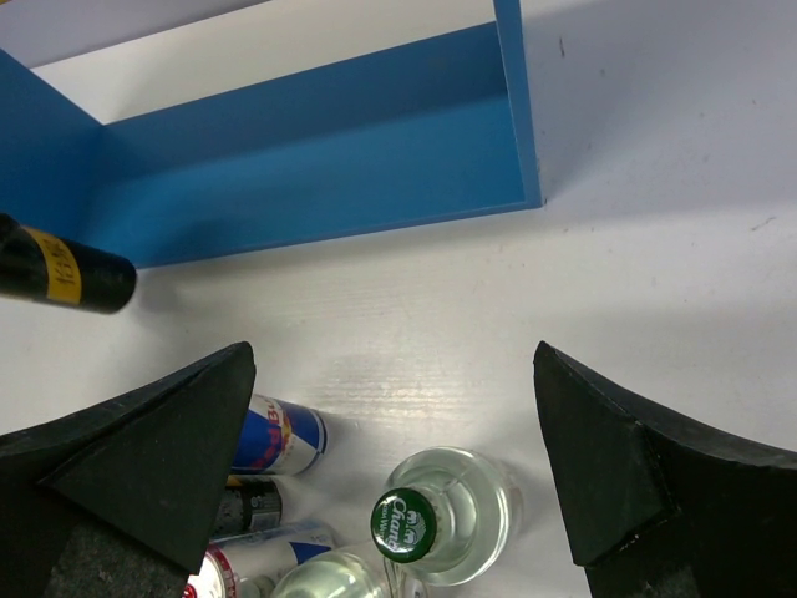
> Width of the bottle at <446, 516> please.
6.2 centimeters.
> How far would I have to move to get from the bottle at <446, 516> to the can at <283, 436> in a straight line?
16.2 centimeters.
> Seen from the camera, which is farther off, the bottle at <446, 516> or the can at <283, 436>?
The can.
